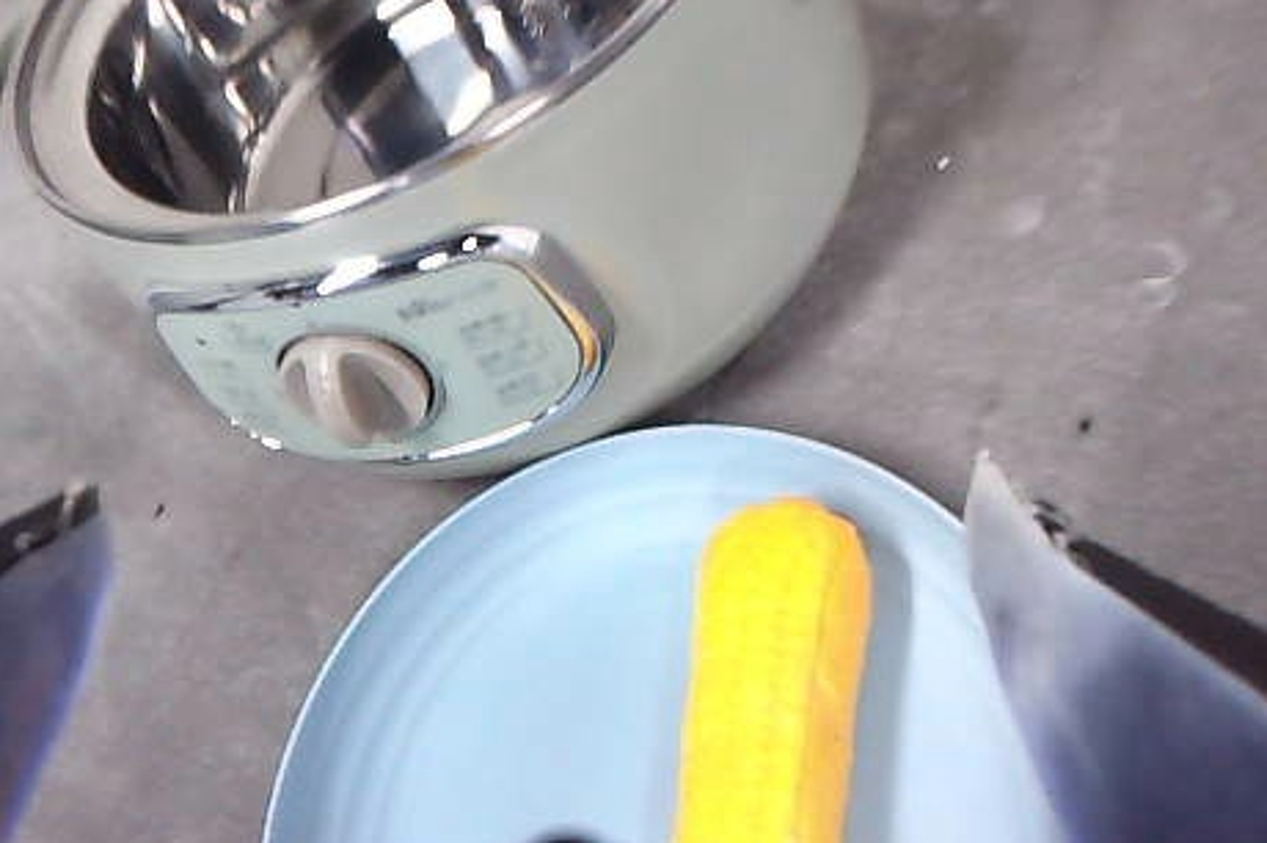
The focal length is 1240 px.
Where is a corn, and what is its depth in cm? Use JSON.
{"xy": [780, 640], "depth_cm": 28.0}
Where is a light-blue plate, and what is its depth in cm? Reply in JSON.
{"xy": [491, 712], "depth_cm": 33.6}
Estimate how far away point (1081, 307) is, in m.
0.348
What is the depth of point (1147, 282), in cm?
34.6
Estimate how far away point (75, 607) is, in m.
0.119
